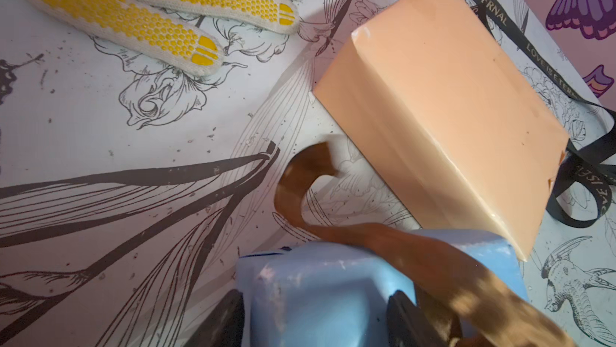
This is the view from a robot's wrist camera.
Which way should the camera pan to push the bare peach box @ 421,88 further from the centre of the view, right or left?
Options: left | right
left
After turning this image 90 degrees to the left, is the black lettered ribbon @ 583,169 in the top or bottom half?
Options: bottom | top
top
Pulling the bare peach box @ 421,88 toward the side edge of the photo it's farthest from: right or left?
Options: right | left
left
